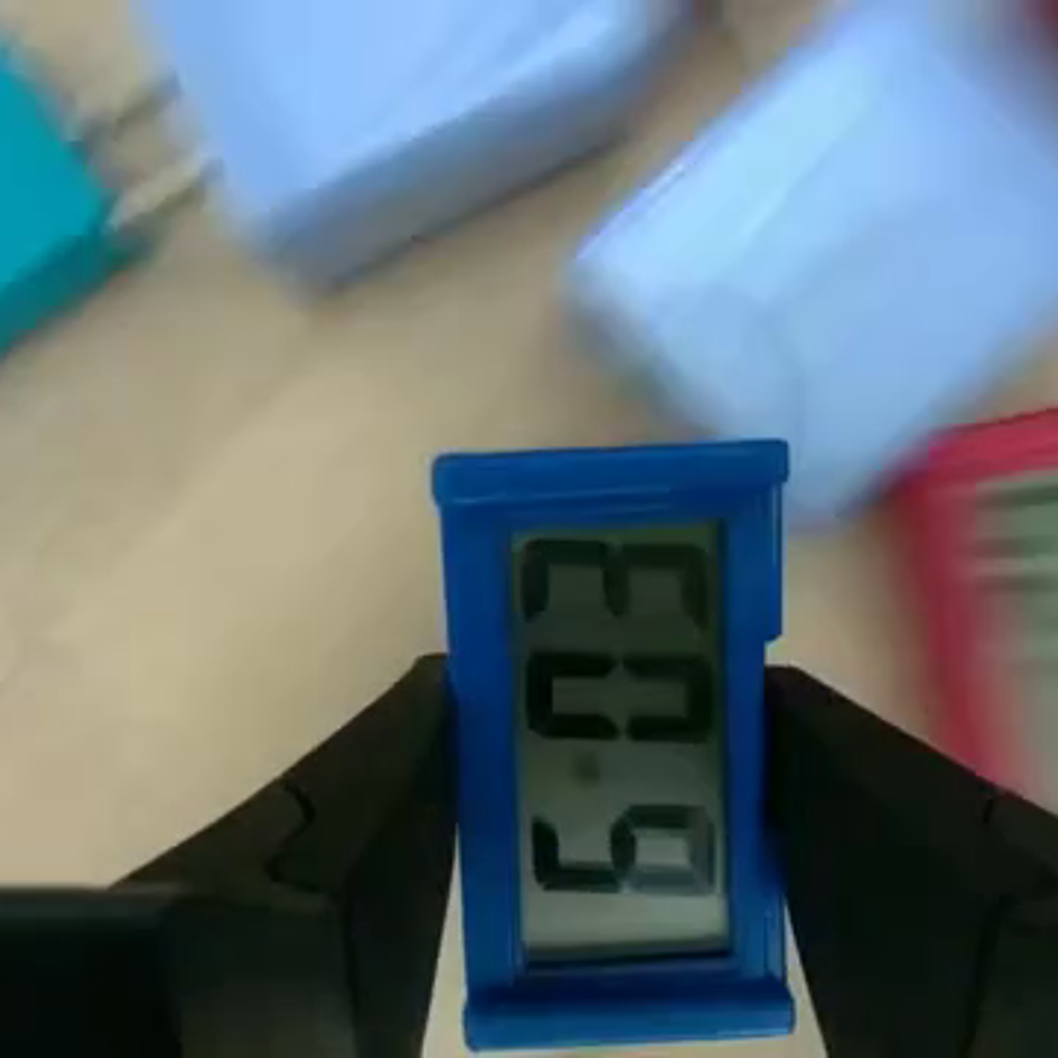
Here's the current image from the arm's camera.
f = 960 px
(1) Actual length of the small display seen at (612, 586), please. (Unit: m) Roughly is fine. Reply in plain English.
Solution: The true length of the small display seen at (612, 586), not its pixel size, is 0.04m.
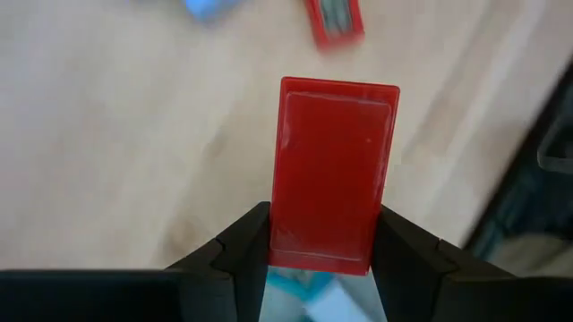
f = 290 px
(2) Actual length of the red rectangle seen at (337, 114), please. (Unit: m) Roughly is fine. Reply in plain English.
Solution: The true length of the red rectangle seen at (337, 114), not its pixel size, is 0.06m.
